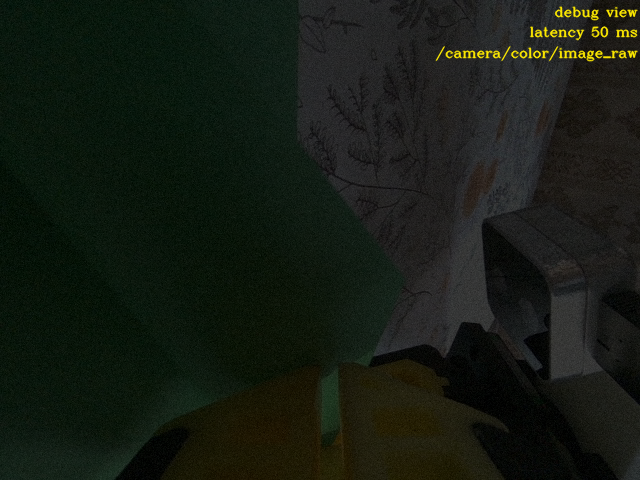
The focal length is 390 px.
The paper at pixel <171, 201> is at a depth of 7 centimeters.
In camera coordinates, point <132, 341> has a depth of 7 centimeters.
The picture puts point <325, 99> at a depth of 11 centimeters.
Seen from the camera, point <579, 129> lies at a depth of 55 centimeters.
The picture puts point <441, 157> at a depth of 19 centimeters.
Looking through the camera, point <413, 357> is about 15 centimeters away.
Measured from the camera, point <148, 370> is 8 centimeters away.
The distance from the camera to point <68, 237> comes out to 6 centimeters.
